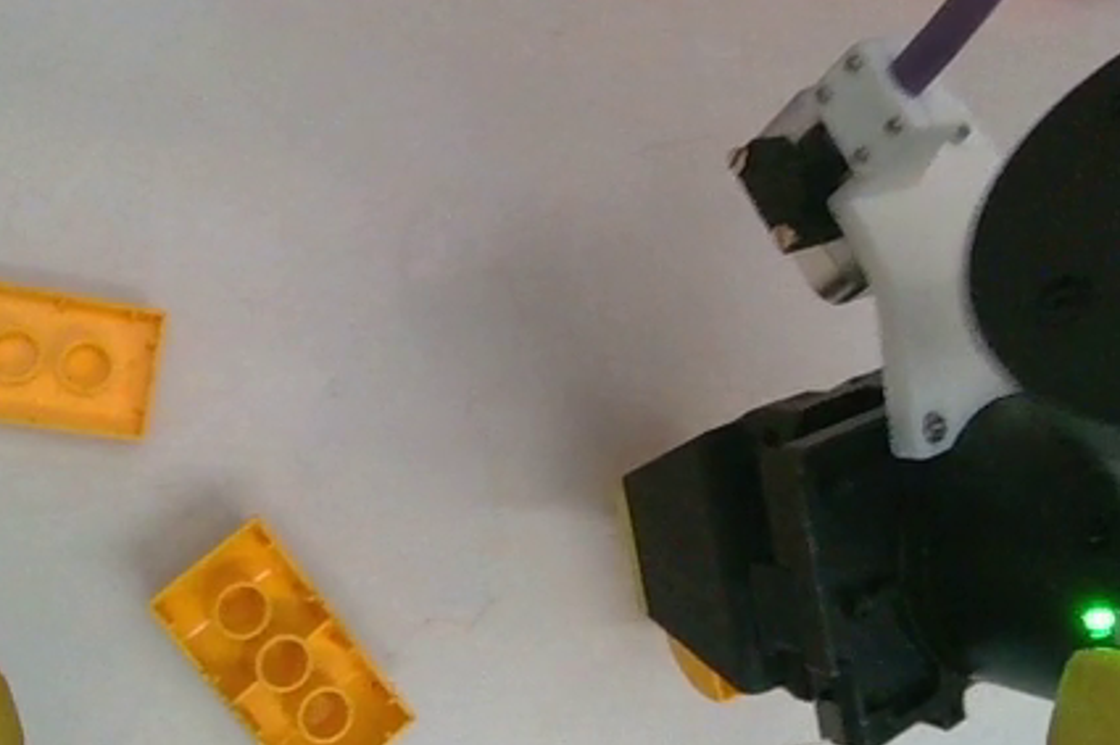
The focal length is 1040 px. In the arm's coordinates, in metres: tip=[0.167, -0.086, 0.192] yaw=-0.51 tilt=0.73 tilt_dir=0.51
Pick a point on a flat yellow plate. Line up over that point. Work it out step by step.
Flat yellow plate: pixel (3, 354)
Going straight down, the gripper lands at: (240, 579)
Error right in the image ≈ -0.053 m
Error up in the image ≈ 0.052 m
Image right, in the arm's axes = (cos(yaw), sin(yaw)) = (cos(-0.51), sin(-0.51)) = (0.873, -0.488)
Image up, in the arm's axes = (-sin(yaw), cos(yaw)) = (0.488, 0.873)
Move = error right × image right + error up × image up = -0.053 × (0.873, -0.488) + 0.052 × (0.488, 0.873) = (-0.021, 0.071) m
Goal = tip + move = (0.167, -0.086) + (-0.021, 0.071) = (0.146, -0.015) m
Distance to move = √((-0.021)² + 0.071²) = 0.074 m
Lined up to begin with (within 0.02 m)? 0.074 ≥ 0.02, so no
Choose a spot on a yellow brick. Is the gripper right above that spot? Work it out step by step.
Yellow brick: pixel (280, 659)
Going straight down, the gripper lands at: (240, 579)
Error right in the image ≈ 0.009 m
Error up in the image ≈ -0.018 m
Image right, in the arm's axes = (cos(yaw), sin(yaw)) = (cos(-0.51), sin(-0.51)) = (0.873, -0.488)
Image up, in the arm's axes = (-sin(yaw), cos(yaw)) = (0.488, 0.873)
Move = error right × image right + error up × image up = 0.009 × (0.873, -0.488) + (-0.018) × (0.488, 0.873) = (-0.001, -0.020) m
Goal = tip + move = (0.167, -0.086) + (-0.001, -0.020) = (0.166, -0.106) m
Distance to move = √((-0.001)² + (-0.020)²) = 0.02002 m
Lined up (within 0.02 m)? 0.02002 ≥ 0.02, so no
